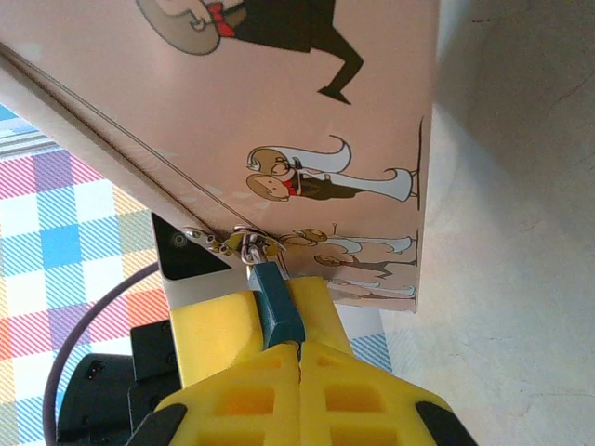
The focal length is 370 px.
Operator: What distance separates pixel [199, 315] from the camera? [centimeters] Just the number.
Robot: 11
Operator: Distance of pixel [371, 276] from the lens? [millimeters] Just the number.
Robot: 142
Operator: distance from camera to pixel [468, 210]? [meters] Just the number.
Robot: 0.25
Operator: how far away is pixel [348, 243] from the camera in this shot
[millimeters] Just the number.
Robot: 117
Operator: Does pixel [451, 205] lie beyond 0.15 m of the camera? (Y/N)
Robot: Y.
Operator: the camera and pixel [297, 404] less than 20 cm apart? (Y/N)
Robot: Y.
